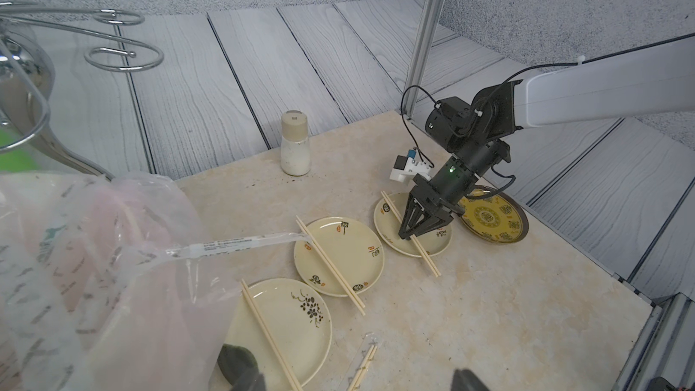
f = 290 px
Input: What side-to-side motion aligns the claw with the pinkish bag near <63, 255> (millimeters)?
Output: left: 173 millimeters
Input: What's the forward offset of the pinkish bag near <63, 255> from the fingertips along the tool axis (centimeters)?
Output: about 8.2 centimeters
